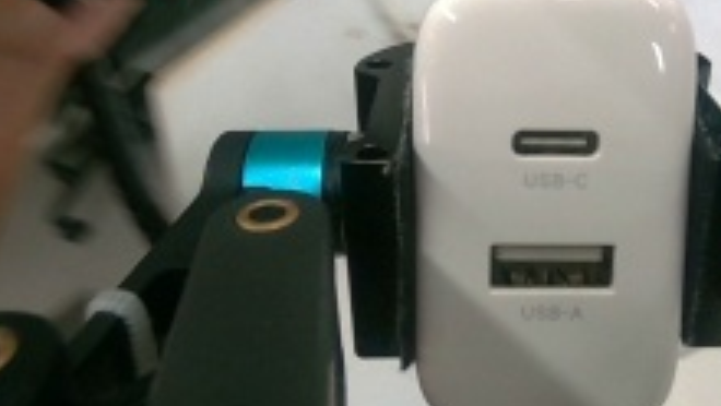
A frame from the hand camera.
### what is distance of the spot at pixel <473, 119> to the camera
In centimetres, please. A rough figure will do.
Approx. 9 cm.

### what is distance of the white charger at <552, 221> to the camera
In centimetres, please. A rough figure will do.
Approx. 9 cm.

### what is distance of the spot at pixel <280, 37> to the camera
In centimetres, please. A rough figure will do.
Approx. 53 cm.

